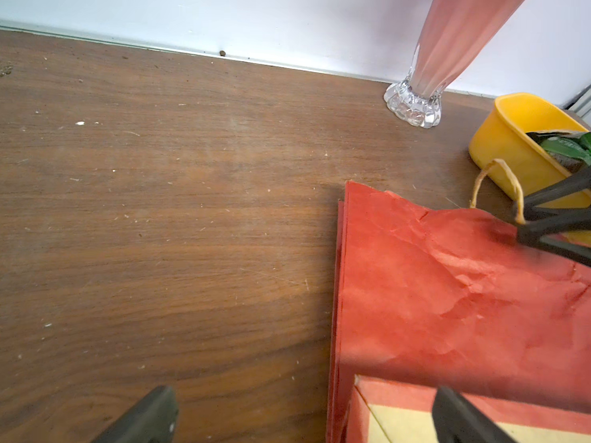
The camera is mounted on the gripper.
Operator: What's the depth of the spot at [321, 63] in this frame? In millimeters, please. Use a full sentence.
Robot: The camera sees the spot at [321, 63] at a depth of 415 millimeters.
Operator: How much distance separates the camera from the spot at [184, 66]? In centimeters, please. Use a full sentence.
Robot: The spot at [184, 66] sits 32.7 centimeters from the camera.
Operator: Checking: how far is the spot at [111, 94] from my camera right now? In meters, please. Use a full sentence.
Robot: The spot at [111, 94] has a depth from the camera of 0.273 meters.
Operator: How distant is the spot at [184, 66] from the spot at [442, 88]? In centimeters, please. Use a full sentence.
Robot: Going straight from the spot at [442, 88] to the spot at [184, 66] covers 33.5 centimeters.
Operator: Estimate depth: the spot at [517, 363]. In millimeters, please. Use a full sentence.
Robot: Seen from the camera, the spot at [517, 363] lies at a depth of 183 millimeters.
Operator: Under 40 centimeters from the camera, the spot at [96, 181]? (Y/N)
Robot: Y
